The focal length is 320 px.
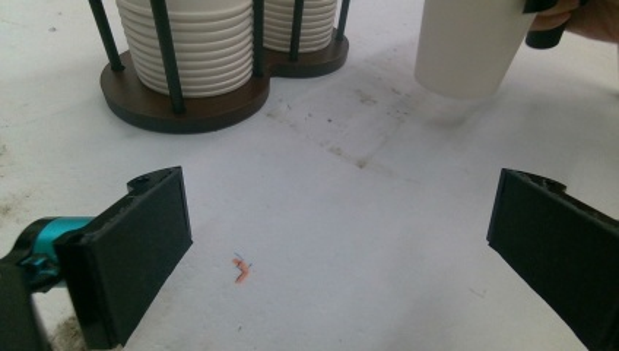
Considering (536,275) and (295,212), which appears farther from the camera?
(295,212)

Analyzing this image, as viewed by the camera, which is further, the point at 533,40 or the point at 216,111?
the point at 533,40

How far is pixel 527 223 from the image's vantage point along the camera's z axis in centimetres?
8.0

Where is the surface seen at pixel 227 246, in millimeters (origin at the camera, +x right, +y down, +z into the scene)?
(-36, 31, 138)

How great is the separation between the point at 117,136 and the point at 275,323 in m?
0.137

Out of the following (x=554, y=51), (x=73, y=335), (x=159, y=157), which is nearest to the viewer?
(x=73, y=335)

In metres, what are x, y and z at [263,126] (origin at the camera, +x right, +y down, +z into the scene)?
(-0.029, -0.031, 0.201)

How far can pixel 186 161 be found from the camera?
0.560 ft

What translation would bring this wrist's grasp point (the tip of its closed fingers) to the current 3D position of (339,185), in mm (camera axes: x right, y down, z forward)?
(7, -2, 60)

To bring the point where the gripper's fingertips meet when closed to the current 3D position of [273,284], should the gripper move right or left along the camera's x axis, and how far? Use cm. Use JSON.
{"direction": "left", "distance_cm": 2.4}

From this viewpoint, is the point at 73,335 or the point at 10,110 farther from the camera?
the point at 10,110

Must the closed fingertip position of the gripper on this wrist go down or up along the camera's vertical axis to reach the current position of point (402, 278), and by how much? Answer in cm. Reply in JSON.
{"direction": "down", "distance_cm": 3.8}

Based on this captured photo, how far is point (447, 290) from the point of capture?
0.137 meters

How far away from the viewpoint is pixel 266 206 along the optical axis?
0.512 ft

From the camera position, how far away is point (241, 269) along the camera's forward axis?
0.131 metres

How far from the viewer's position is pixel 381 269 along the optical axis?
14.0 centimetres

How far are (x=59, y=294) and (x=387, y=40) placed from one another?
33.7cm

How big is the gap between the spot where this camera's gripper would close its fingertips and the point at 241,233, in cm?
5.4

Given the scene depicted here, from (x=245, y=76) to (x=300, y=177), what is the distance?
0.086 metres

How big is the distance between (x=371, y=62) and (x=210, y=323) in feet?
0.832

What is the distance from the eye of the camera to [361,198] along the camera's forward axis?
0.169 metres

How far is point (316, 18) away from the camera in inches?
9.44

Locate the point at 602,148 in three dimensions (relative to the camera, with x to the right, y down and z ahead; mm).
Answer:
(220, -20, 237)

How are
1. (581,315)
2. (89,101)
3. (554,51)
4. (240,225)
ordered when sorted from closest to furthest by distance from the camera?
(581,315), (240,225), (89,101), (554,51)

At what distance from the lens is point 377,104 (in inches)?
9.36

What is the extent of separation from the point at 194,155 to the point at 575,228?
0.534 ft

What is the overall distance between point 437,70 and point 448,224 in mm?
96
